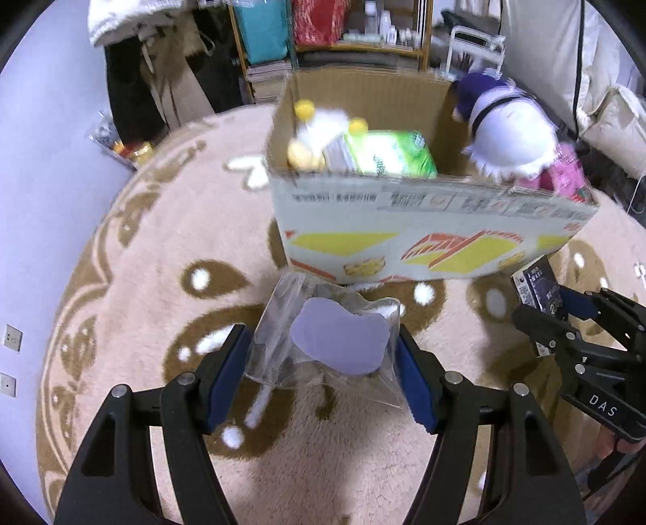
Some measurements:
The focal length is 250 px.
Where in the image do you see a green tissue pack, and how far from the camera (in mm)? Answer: column 388, row 154, 126 millimetres
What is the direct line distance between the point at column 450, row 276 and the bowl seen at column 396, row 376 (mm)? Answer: no bowl visible
